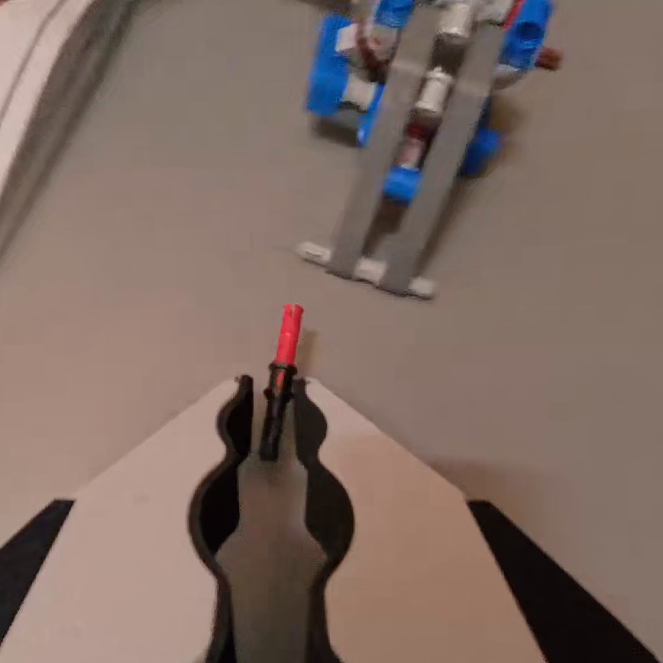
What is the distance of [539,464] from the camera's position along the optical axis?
173 mm

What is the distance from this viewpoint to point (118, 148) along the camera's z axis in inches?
7.65

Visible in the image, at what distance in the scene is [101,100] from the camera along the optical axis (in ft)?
0.658

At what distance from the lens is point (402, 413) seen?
17.3cm

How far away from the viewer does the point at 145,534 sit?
83 mm

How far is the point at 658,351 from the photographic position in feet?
0.641

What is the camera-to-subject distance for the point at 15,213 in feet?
0.586

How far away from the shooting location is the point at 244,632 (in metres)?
0.139

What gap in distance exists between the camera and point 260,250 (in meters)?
0.187
